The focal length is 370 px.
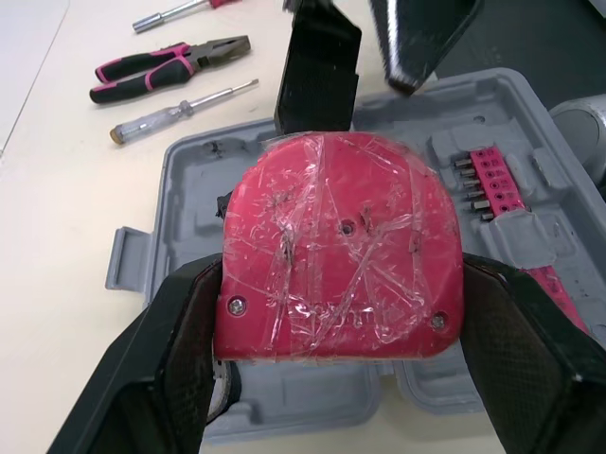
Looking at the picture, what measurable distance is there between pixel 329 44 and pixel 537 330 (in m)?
0.115

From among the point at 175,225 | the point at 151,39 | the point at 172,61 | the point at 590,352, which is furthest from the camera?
the point at 151,39

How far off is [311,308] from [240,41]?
1.055ft

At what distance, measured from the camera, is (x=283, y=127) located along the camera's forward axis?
132 millimetres

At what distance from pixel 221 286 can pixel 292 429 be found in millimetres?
105

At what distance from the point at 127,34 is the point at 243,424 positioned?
0.427m

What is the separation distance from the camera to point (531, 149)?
0.216 m

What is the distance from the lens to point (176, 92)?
1.107 ft

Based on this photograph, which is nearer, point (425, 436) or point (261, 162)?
point (261, 162)

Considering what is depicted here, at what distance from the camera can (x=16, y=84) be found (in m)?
0.406

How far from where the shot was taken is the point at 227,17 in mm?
384

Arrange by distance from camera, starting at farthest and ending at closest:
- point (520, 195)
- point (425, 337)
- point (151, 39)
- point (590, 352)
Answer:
point (151, 39), point (520, 195), point (425, 337), point (590, 352)

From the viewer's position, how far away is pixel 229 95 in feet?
1.042

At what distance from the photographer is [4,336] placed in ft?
0.784

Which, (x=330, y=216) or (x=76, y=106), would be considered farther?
(x=76, y=106)

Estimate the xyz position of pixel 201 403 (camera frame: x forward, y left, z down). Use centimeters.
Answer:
(7.5, 2.1, 3.6)

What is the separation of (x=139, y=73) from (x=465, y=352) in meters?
0.388

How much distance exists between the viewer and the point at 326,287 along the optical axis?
8.4 centimetres

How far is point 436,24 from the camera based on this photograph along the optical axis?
73 mm

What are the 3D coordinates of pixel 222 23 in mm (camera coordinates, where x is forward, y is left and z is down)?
(381, 86, -212)

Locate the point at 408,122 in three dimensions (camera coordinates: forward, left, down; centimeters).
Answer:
(25.1, -7.0, -7.1)

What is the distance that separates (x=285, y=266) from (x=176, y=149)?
0.213m

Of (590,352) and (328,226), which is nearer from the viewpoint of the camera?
(590,352)
